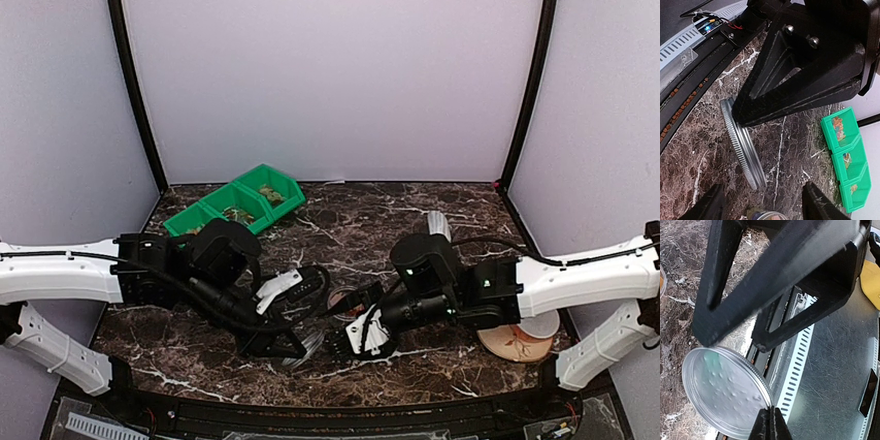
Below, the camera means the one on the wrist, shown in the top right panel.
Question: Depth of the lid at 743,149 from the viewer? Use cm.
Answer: Looks like 9.1 cm.

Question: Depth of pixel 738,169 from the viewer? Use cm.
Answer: Looks like 26.7 cm.

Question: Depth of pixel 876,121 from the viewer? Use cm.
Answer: Looks like 74.3 cm.

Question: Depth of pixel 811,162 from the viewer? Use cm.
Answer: Looks like 41.1 cm.

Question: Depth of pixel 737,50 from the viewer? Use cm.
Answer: Looks like 36.0 cm.

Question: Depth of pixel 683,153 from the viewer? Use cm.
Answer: Looks like 21.1 cm.

